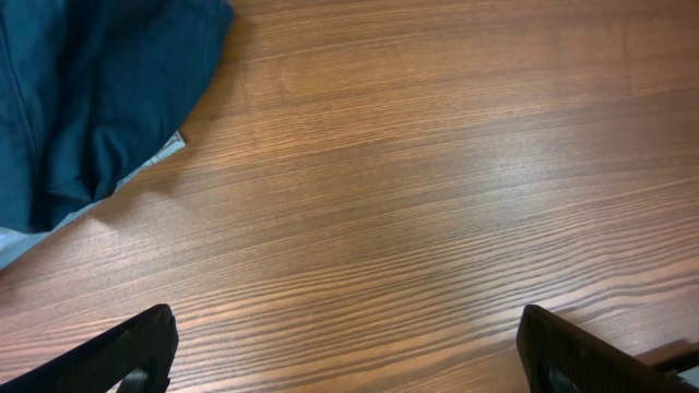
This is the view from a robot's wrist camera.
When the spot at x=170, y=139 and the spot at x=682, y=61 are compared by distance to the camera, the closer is the spot at x=170, y=139.
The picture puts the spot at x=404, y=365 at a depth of 39 centimeters.
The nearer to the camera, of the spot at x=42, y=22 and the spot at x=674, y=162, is the spot at x=42, y=22.
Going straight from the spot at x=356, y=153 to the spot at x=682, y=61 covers 46 centimeters.
